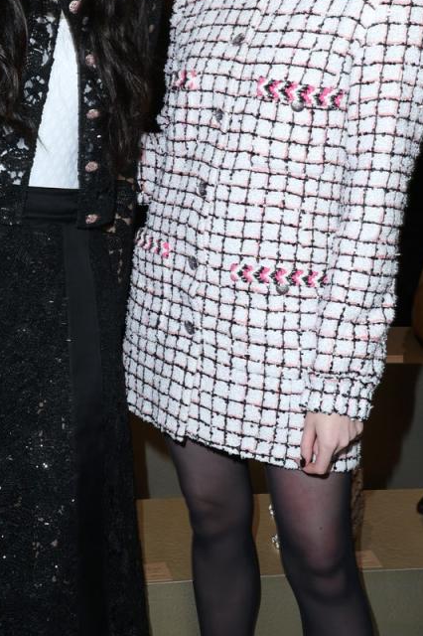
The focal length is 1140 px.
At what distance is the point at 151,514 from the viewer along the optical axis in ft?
7.35

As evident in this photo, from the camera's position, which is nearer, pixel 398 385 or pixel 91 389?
pixel 91 389

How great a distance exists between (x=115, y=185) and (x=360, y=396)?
1.45 feet

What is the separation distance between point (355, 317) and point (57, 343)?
412mm

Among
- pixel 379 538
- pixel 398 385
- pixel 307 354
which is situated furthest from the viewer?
pixel 398 385

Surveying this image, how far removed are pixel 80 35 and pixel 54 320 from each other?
381 millimetres

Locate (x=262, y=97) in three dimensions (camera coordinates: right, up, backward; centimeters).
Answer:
(6, 28, -143)

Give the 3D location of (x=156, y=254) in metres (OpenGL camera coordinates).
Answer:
(-0.08, 0.09, -1.59)

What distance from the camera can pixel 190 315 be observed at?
1525mm

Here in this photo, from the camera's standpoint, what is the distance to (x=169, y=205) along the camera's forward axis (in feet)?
5.14

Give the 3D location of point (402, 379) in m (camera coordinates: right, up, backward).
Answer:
(0.49, -0.15, -2.94)

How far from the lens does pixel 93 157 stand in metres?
1.50

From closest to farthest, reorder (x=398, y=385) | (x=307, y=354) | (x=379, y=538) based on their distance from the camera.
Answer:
(x=307, y=354), (x=379, y=538), (x=398, y=385)

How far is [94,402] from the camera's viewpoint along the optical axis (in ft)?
5.17

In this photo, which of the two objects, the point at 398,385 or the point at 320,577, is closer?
the point at 320,577

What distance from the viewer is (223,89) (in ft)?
4.82

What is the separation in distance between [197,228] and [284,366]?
215 millimetres

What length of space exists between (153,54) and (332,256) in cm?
43

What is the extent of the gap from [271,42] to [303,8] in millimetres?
56

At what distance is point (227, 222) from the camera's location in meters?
1.47

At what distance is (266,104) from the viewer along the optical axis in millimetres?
1424

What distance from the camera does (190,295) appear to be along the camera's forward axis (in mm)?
1524
